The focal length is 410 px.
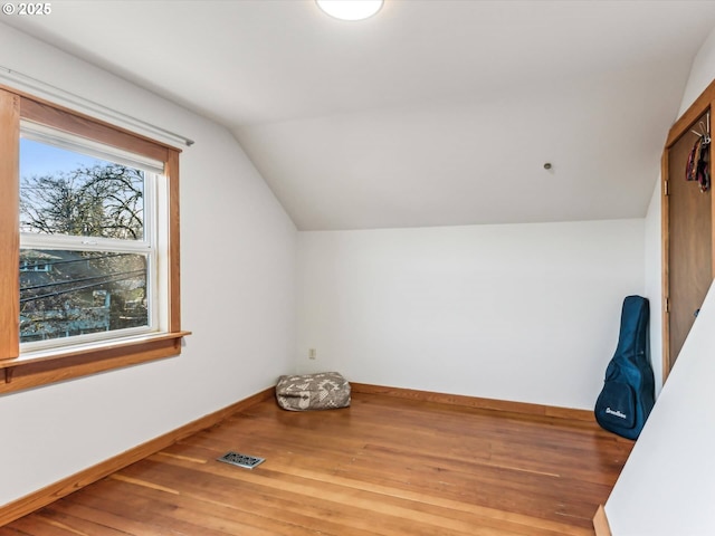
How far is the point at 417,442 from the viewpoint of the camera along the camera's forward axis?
2.78 metres

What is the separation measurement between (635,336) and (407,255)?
6.15ft

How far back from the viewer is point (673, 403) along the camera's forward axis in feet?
5.33

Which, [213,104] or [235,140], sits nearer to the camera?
[213,104]

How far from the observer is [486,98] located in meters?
2.57

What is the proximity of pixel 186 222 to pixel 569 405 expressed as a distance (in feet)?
10.7

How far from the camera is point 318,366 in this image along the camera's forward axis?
4121 millimetres

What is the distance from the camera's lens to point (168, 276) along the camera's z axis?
9.00 feet

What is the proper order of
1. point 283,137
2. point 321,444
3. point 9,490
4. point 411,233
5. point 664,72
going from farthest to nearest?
point 411,233
point 283,137
point 321,444
point 664,72
point 9,490

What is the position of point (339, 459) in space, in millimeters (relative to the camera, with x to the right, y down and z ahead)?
(-114, 1189, 2514)

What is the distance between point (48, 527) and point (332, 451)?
1469mm

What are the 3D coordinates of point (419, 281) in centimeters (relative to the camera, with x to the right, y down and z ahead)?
(57, 13, 376)

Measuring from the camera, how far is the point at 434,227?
3.71m

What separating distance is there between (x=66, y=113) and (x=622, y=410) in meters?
3.91

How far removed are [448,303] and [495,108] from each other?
1.70 meters

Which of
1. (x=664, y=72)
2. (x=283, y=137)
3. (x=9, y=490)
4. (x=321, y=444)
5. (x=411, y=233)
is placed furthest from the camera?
(x=411, y=233)

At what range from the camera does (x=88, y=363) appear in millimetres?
2223

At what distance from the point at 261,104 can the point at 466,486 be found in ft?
8.75

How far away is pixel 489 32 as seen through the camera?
1895 mm

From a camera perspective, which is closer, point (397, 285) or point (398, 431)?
point (398, 431)

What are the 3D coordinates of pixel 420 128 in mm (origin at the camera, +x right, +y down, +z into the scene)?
(447, -985, 2869)

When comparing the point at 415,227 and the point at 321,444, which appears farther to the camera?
the point at 415,227

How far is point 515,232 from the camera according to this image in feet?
11.3
